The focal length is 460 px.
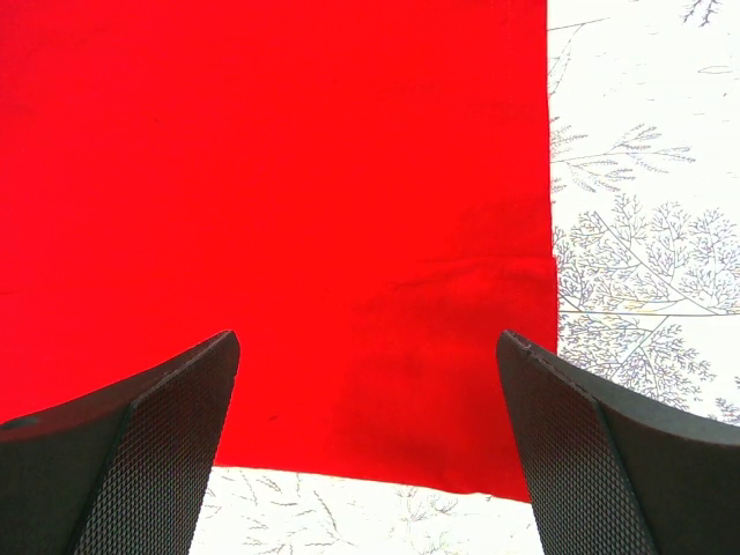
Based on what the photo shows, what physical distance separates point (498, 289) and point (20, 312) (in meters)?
0.291

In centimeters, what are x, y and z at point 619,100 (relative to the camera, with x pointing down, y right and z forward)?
(-7.3, 10.0, 18.1)

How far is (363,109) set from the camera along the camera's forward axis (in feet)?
0.671

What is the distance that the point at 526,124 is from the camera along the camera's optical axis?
0.190 meters

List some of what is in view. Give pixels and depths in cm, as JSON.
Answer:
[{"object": "red cloth", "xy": [301, 208], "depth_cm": 22.1}]

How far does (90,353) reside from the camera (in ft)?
0.911

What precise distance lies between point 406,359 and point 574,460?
0.447ft

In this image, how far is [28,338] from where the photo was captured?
28.8 centimetres

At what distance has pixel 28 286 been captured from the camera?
277mm

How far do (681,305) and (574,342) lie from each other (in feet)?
0.149

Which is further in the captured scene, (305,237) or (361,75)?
(305,237)

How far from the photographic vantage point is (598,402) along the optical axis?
8.7 cm

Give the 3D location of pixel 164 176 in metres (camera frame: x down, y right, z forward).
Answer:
(-0.055, -0.107, 0.236)

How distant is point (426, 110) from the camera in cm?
19.8

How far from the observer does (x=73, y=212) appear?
0.255m

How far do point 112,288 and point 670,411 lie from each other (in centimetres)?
27.2

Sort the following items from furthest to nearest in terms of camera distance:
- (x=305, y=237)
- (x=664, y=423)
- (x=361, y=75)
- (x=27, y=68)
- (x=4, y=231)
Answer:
(x=4, y=231)
(x=27, y=68)
(x=305, y=237)
(x=361, y=75)
(x=664, y=423)

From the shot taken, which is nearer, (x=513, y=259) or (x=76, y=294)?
(x=513, y=259)
